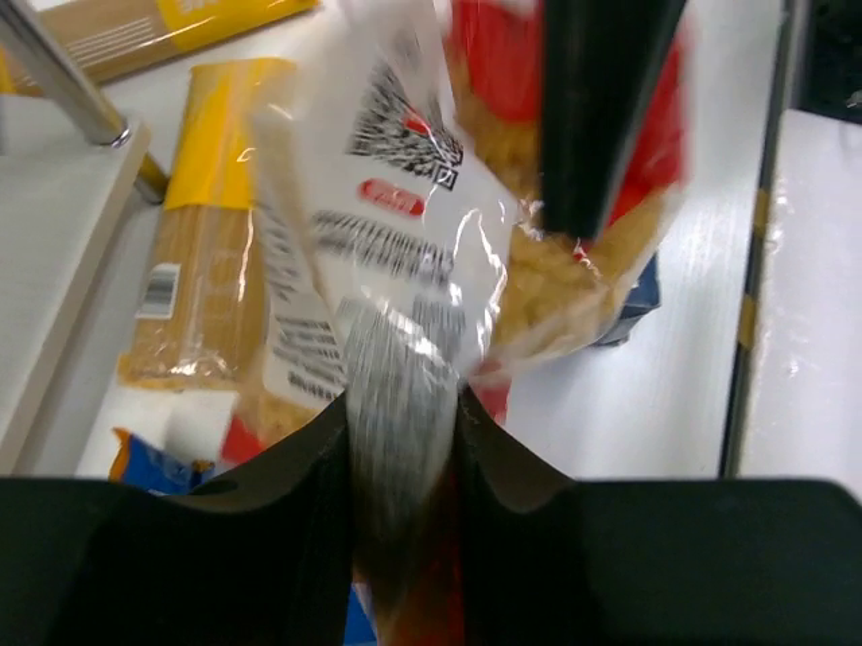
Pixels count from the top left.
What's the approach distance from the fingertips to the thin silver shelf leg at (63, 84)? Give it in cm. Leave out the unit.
21.2

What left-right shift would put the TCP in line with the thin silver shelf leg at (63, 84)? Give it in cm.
20.4 left

